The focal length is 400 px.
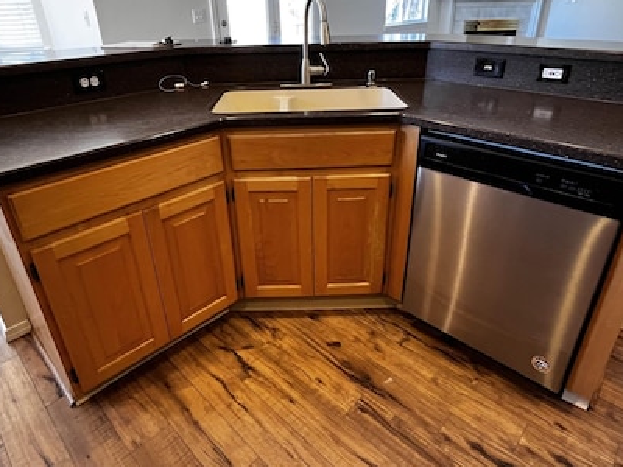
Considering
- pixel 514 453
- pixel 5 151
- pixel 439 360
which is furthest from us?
pixel 439 360

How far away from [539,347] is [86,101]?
6.43ft

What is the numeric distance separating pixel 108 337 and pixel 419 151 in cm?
124

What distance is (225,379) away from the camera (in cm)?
157

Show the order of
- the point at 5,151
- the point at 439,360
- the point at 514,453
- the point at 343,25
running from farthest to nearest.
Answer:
the point at 343,25
the point at 439,360
the point at 514,453
the point at 5,151

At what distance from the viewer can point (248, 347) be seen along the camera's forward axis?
1697 millimetres

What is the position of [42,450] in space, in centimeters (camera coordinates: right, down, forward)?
(-86, 68, 134)

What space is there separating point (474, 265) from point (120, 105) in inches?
58.8

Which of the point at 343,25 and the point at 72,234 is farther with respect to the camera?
the point at 343,25

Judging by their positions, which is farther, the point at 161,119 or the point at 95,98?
the point at 95,98

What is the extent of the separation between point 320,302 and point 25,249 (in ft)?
3.81

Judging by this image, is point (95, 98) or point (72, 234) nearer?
point (72, 234)

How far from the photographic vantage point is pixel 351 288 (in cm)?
178

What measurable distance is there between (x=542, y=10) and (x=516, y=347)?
23.4ft

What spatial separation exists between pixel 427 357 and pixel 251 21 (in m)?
3.65

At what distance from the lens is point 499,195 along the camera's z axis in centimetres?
125

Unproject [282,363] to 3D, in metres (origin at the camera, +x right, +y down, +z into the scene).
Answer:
(-0.11, 0.50, 1.62)

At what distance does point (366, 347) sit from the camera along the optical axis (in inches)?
66.6

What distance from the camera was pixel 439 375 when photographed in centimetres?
158

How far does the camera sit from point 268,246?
5.43 ft

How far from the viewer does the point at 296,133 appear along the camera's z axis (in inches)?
55.5

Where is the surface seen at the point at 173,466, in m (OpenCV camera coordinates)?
(-0.42, 0.70, 1.29)

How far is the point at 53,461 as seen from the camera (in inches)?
51.5
